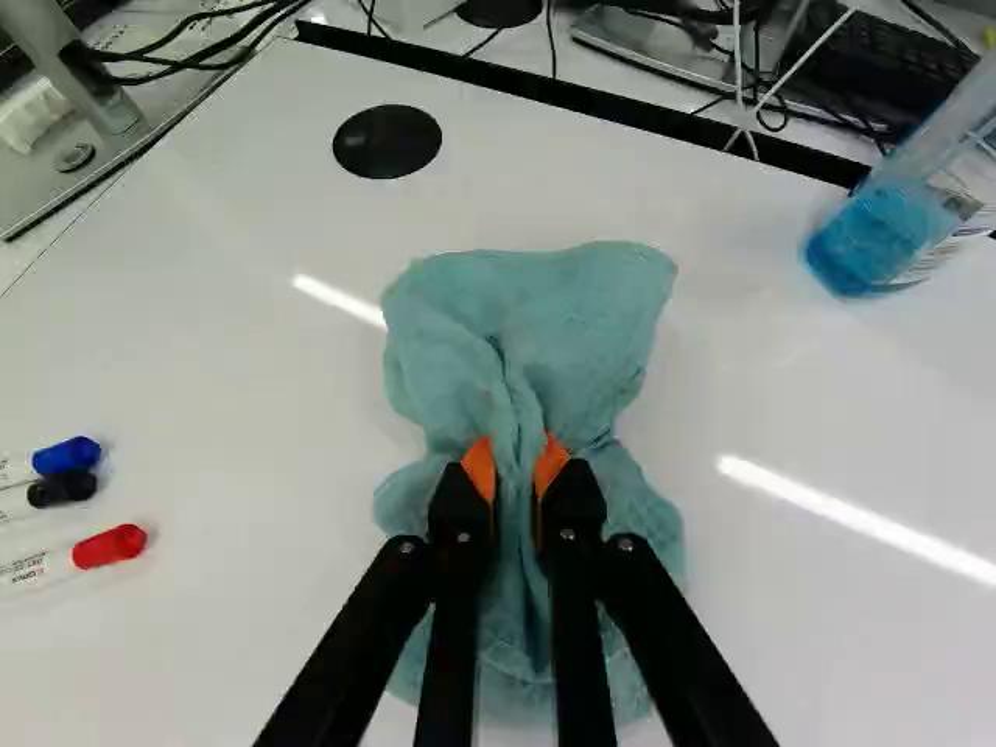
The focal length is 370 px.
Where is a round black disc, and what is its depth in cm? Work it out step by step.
Location: (386, 140)
Edges: (333, 142), (441, 142)
Span in pixels = 441 − 333 = 108 px
Actual span ≈ 9.0 cm
Distance = focal length × actual span ÷ span in pixels = 370 × 9.0 ÷ 108 = 30.8 cm
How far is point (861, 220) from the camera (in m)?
0.219
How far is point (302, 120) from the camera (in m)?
0.319
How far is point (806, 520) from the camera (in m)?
0.199
